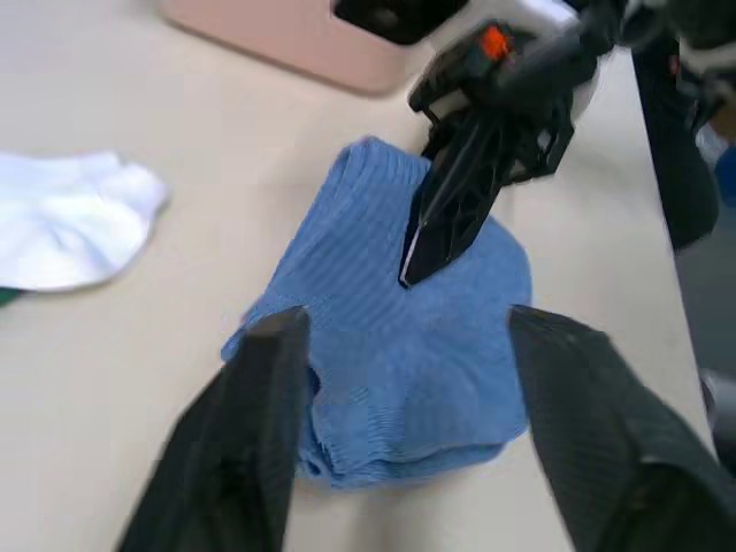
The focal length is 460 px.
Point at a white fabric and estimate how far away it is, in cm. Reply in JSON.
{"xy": [77, 215], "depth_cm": 19.6}
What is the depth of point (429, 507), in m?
0.142
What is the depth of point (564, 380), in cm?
7.2
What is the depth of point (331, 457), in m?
0.128
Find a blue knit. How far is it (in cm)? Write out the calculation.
Position in the image: (415, 397)
Edge pixels: (335, 163), (454, 469)
Apparent span = √((454 - 335)² + (469 - 163)²) = 328 px
Actual span ≈ 10.2 cm
Distance = focal length · actual span / apparent span = 460 · 10.2 / 328 = 14.3 cm
